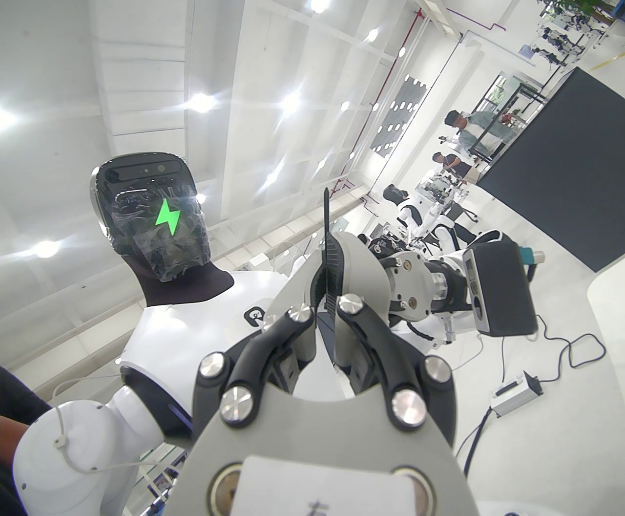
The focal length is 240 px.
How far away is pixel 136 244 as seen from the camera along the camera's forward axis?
357mm

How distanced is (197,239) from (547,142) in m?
1.72

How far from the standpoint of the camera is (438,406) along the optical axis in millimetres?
61

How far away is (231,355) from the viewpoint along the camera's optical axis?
0.08m

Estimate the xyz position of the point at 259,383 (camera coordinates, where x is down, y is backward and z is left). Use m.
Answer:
(0.039, -0.064, 0.018)

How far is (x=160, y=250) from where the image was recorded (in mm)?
375

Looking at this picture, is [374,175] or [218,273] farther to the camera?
[374,175]

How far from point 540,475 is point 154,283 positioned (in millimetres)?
1496

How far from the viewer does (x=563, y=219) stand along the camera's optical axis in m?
1.22

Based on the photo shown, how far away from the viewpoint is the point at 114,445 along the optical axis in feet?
0.82

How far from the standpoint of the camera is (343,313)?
87mm

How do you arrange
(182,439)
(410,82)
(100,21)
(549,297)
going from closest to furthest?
(182,439), (549,297), (100,21), (410,82)

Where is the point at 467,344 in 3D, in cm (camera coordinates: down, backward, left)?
(88.4, -206.8, -128.9)

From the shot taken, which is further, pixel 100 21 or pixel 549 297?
pixel 100 21

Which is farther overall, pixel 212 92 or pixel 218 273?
pixel 212 92

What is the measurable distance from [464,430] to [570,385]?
0.66 m

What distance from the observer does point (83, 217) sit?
269.8 centimetres

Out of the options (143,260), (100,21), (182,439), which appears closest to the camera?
(182,439)

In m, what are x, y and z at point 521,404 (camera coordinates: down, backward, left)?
(0.833, -1.153, -1.031)

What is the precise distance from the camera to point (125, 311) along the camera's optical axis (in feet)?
11.53

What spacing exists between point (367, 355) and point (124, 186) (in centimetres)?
45.3

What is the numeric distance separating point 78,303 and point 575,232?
545.7 cm

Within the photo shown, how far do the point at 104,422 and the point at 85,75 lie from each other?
13.092 ft
